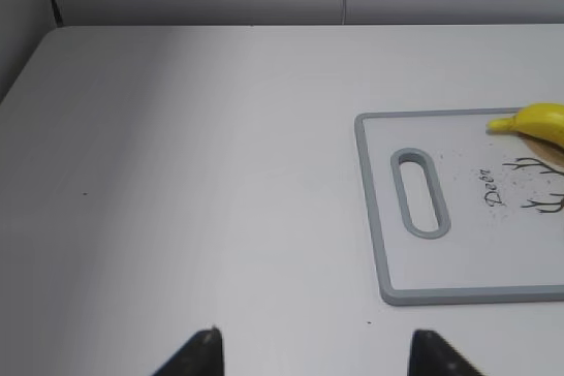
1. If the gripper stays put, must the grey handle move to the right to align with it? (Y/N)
N
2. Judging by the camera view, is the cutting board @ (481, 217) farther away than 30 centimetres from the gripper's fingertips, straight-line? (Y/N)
Y
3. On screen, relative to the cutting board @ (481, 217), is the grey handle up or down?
up
